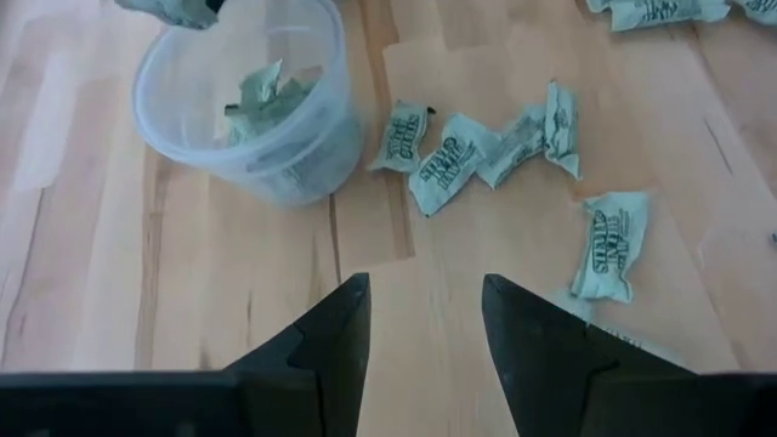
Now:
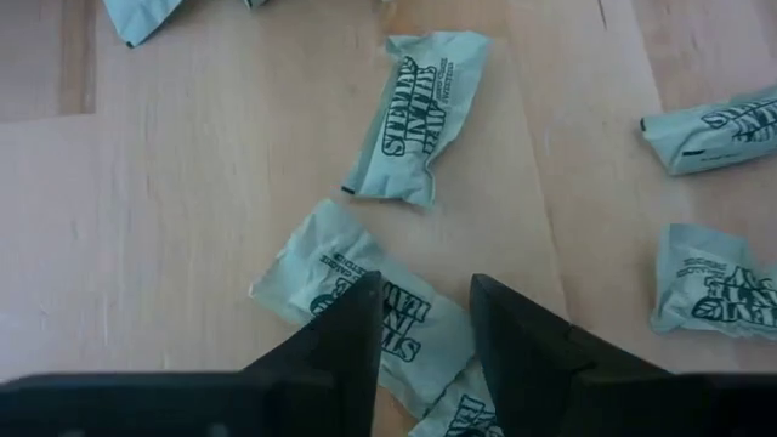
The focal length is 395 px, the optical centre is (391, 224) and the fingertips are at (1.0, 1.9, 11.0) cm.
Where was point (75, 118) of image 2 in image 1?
[406, 260]
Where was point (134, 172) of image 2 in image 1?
[442, 289]
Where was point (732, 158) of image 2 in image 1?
out of view
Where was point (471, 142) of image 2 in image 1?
[649, 260]
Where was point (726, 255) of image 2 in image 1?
out of view
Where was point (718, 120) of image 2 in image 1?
out of view
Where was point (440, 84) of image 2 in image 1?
[622, 226]
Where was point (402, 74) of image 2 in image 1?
[597, 223]
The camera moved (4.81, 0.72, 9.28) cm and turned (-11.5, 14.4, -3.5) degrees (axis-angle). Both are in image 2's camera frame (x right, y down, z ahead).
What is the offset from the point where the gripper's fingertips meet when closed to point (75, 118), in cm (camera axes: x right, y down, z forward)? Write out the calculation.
Match in image 1: (406, 260)
Lens distortion: small
With the camera's turn undone = (406, 260) rotated by (11.5, -14.4, 3.5) degrees = (305, 178)
Shift in x = 305 − 75 = 230 px
Pixels from centre = 305 − 391 = -86 px
Depth = (focal length × move right − pixels from centre × move ahead) / shift = (395 × 4.81 − (-86) × 9.28) / 230 = (1899.95 − (-798.08)) / 230 = 2698.03 / 230 = 11.7 cm
Right of the camera ≈ -9.5 cm
Down from the camera ≈ -3.2 cm
From the fingertips = (right, down, depth) − fingertips = (-9.5, -3.2, 11.7) − (1.0, 1.9, 11.0) = (-10.5, -5.1, 0.7) cm
Would closing now pinch that exact spot? no
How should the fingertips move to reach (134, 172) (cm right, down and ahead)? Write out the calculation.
Match in image 1: (442, 289)
Lens distortion: small
With the camera's turn undone = (442, 289) rotated by (11.5, -14.4, 3.5) degrees = (340, 209)
Shift in x = 340 − 134 = 206 px
Pixels from centre = 340 − 391 = -51 px
Depth = (focal length × move right − pixels from centre × move ahead) / shift = (395 × 4.81 − (-51) × 9.28) / 206 = (1899.95 − (-473.28)) / 206 = 2373.23 / 206 = 11.5 cm
Right of the camera = (x − centre x) × depth / focal length = (134 − 391) × 11.5 / 395 = -7.5 cm
Down from the camera = (y − centre y) × depth / focal length = (172 − 224) × 11.5 / 395 = -1.5 cm
From the fingertips = (right, down, depth) − fingertips = (-7.5, -1.5, 11.5) − (1.0, 1.9, 11.0) = (-8.5, -3.4, 0.5) cm
Would closing now pinch that exact spot? no
